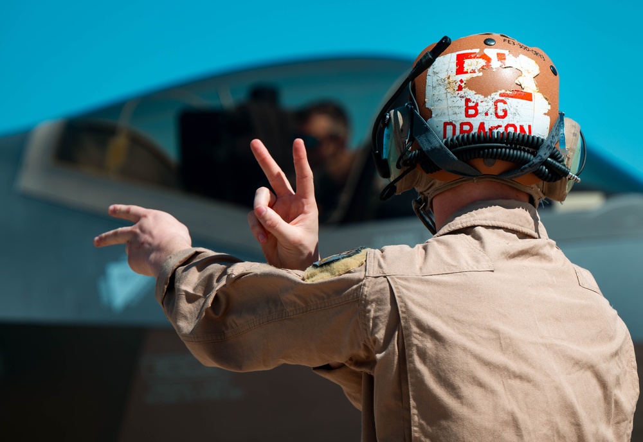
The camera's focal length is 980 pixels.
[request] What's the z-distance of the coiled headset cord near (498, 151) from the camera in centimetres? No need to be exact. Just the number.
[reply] 116
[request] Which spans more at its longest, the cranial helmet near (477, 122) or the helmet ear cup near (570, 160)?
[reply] cranial helmet
